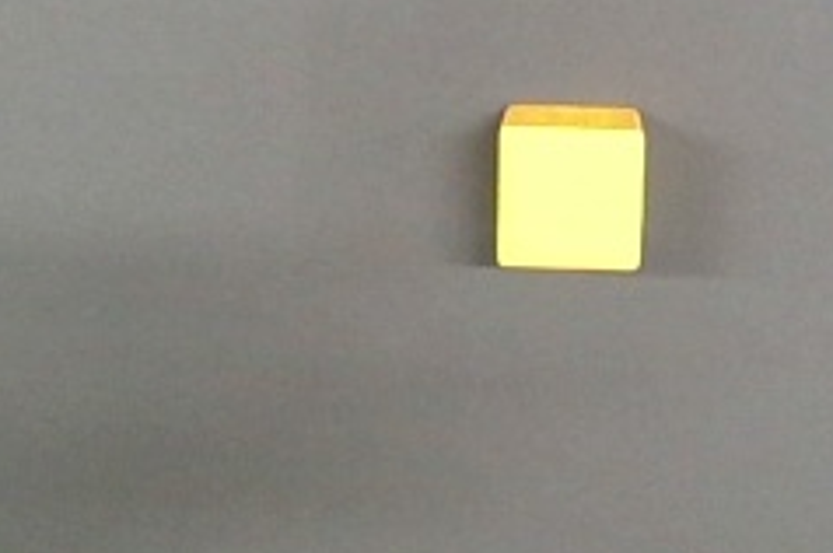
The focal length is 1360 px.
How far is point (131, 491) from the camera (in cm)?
55.2
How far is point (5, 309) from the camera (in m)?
0.54
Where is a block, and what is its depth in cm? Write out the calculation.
Pixel: (572, 187)
Endpoints: (495, 189), (645, 189)
Size in the image = 645 - 495 = 150 px
True size ≈ 5.2 cm
Depth = focal length · true size / size in the image = 1360 · 5.2 / 150 = 47.1 cm
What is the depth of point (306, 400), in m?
0.54
